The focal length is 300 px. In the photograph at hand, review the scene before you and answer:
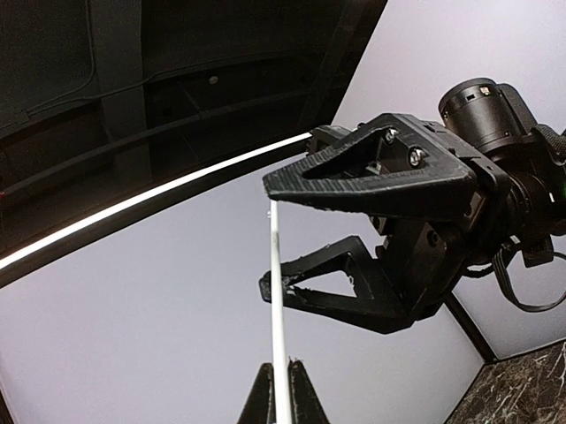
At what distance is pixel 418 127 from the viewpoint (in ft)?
0.409

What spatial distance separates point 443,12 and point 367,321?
0.715 m

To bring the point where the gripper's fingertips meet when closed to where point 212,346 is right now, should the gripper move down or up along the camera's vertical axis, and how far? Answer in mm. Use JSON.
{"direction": "down", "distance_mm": 250}

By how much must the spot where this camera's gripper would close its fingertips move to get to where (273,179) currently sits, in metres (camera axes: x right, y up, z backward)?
(-0.003, 0.067, -0.021)

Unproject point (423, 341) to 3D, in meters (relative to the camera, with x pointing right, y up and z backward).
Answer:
(0.427, -0.371, -0.755)

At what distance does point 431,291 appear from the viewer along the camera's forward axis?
0.134m

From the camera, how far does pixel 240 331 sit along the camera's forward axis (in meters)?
0.671

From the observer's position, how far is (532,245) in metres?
0.151

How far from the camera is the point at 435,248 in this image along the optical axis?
0.124 metres

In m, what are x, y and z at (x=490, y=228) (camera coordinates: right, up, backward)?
(0.099, -0.007, -0.115)

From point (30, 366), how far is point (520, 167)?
0.897 metres

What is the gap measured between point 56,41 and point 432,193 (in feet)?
7.293

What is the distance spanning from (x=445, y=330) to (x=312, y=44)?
2815mm

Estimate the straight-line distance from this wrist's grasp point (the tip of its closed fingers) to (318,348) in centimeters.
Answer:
66.8

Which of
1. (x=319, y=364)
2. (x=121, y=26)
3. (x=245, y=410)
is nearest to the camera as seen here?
(x=245, y=410)

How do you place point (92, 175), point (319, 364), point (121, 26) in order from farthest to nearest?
1. point (92, 175)
2. point (121, 26)
3. point (319, 364)

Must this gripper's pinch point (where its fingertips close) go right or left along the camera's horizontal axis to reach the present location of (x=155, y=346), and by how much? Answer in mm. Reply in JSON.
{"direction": "left", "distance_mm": 273}

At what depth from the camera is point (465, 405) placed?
599mm

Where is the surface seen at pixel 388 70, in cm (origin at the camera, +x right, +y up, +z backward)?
(30.5, 38.5, -71.9)

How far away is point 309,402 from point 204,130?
3029 mm

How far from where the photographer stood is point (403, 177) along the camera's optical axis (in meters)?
0.102

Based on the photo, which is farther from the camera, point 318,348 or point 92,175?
point 92,175

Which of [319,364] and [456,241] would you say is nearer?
[456,241]

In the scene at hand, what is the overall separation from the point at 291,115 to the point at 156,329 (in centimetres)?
301.3

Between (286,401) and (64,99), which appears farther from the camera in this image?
(64,99)

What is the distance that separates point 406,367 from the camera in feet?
2.306

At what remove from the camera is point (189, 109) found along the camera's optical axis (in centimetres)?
263.6
